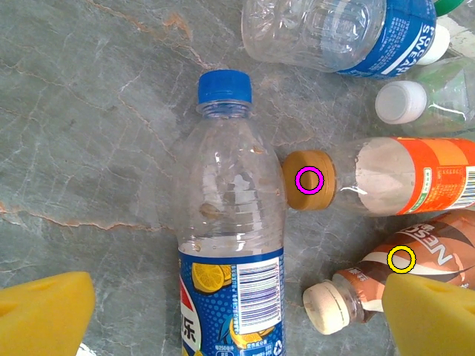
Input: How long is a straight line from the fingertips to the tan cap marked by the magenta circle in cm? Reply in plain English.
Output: Something like 9.8 centimetres.
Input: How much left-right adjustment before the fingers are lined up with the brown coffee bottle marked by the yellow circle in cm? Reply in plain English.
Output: Close to 11.6 centimetres right.
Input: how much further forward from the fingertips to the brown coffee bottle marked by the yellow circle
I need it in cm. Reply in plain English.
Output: 9.2 centimetres from the fingertips.
